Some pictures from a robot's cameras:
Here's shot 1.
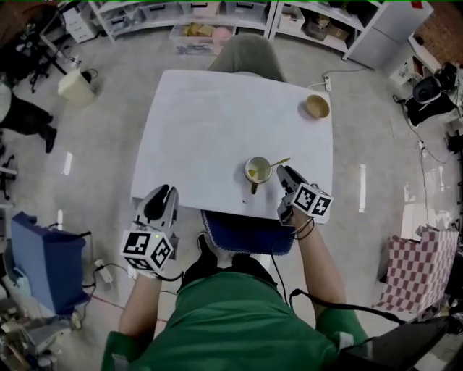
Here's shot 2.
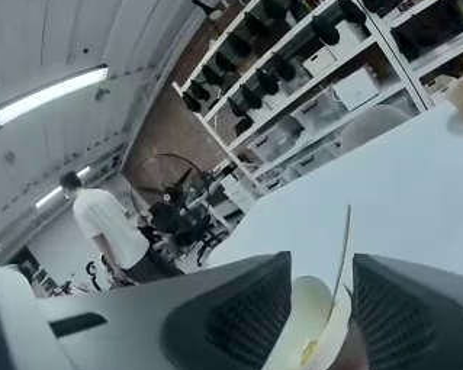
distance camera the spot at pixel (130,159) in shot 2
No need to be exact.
21 feet.

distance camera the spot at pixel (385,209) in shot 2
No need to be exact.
1 foot.

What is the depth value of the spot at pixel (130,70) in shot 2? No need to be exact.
12 feet.

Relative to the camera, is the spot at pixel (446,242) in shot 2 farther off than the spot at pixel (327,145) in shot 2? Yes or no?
No.

